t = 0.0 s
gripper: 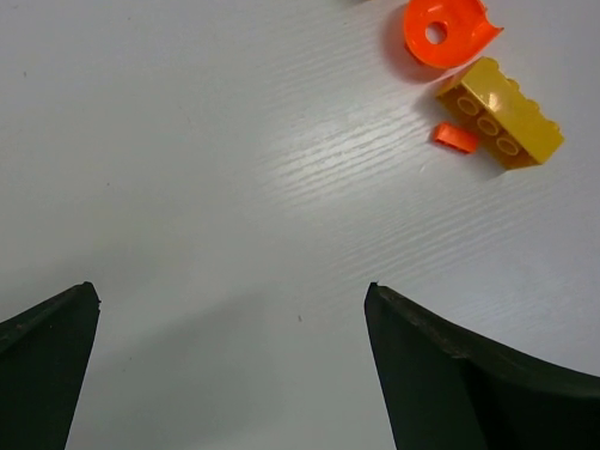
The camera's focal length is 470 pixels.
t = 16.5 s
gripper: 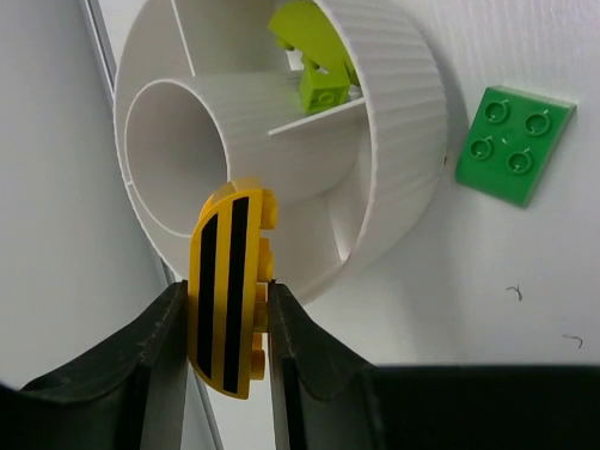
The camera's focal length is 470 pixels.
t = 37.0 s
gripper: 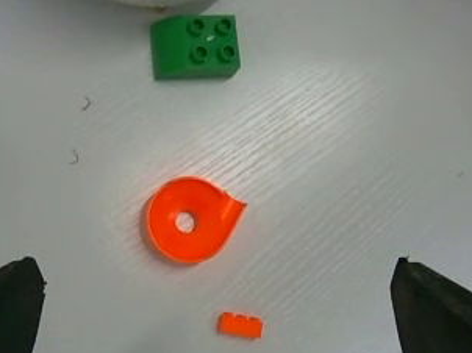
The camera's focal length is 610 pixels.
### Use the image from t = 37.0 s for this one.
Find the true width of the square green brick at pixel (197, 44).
0.035 m

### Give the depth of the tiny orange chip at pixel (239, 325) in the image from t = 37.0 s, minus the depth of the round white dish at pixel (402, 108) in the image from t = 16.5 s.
0.185 m

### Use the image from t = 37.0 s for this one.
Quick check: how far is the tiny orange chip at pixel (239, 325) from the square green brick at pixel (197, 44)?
0.161 m

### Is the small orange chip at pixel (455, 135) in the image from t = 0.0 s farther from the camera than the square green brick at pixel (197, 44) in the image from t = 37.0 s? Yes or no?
No

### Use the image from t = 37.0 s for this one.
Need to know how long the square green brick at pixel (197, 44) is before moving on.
0.050 m

